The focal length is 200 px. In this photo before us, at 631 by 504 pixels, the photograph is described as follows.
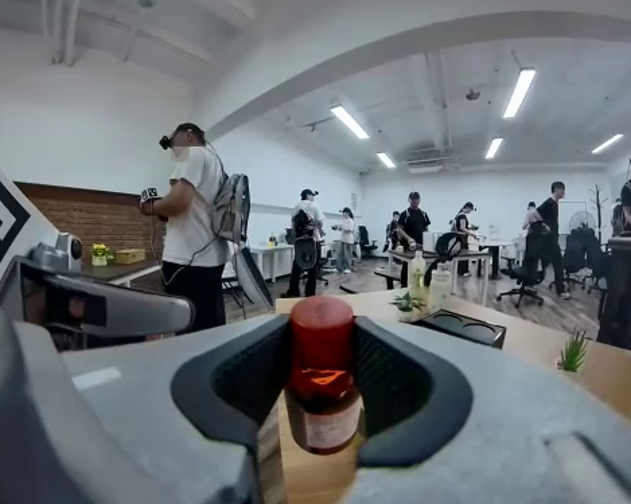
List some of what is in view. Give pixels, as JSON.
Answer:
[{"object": "small bottle", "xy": [323, 394]}]

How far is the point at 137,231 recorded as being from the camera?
2.161 m

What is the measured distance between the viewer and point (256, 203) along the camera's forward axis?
3462 millimetres

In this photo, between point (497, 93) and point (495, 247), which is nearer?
point (497, 93)

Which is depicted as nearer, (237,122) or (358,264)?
(237,122)

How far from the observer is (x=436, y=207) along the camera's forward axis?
202.78 inches

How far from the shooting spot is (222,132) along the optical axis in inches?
79.25

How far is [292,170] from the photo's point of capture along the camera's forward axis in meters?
4.032

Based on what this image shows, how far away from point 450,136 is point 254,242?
5129 mm

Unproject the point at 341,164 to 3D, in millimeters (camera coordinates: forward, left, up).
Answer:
(5442, -726, 2501)

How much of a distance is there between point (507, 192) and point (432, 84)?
3782 millimetres

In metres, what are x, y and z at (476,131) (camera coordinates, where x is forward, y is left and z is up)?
(3.665, -4.089, 2.917)

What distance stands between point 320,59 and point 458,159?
544.0 centimetres

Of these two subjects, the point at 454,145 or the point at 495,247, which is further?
the point at 454,145

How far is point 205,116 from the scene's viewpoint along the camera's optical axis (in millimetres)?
1965

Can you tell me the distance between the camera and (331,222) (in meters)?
5.353

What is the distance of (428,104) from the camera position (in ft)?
9.511

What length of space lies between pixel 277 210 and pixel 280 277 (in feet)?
4.541
